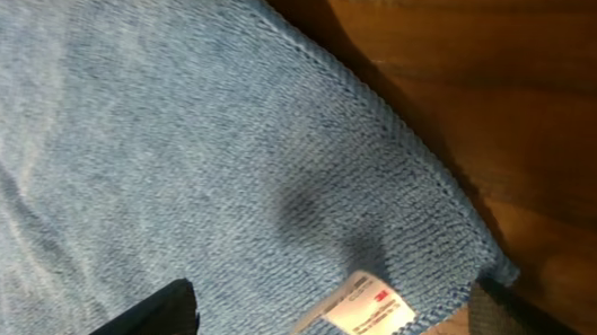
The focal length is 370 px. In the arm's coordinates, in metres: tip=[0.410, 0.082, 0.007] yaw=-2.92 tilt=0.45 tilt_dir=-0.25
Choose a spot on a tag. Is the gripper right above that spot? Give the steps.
Tag: pixel (365, 308)
Where the gripper would land: (350, 276)
Gap right in the picture ≈ 0.005 m
Gap up in the picture ≈ -0.009 m
Picture right, in the arm's axes = (cos(yaw), sin(yaw)) = (cos(-2.92), sin(-2.92)) = (-0.976, -0.220)
Picture up, in the arm's axes = (-sin(yaw), cos(yaw)) = (0.220, -0.976)
Move = gap right · picture right + gap up · picture up = 0.005 · (-0.976, -0.220) + (-0.009) · (0.220, -0.976) = (-0.007, 0.008) m
Goal = tip + move = (0.410, 0.082) + (-0.007, 0.008) = (0.403, 0.090) m
Length of the move = √((-0.007)² + 0.008²) = 0.011 m
Lined up (within 0.02 m)? 0.011 < 0.02, so yes
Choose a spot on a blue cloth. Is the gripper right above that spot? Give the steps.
Blue cloth: pixel (191, 153)
Where the gripper would land: (350, 276)
Gap right in the picture ≈ -0.059 m
Gap up in the picture ≈ 0.034 m
Picture right, in the arm's axes = (cos(yaw), sin(yaw)) = (cos(-2.92), sin(-2.92)) = (-0.976, -0.220)
Picture up, in the arm's axes = (-sin(yaw), cos(yaw)) = (0.220, -0.976)
Move = gap right · picture right + gap up · picture up = -0.059 · (-0.976, -0.220) + 0.034 · (0.220, -0.976) = (0.065, -0.020) m
Goal = tip + move = (0.410, 0.082) + (0.065, -0.020) = (0.475, 0.062) m
Length of the move = √(0.065² + (-0.020)²) = 0.068 m
Lined up (within 0.02 m)? 0.068 ≥ 0.02, so no
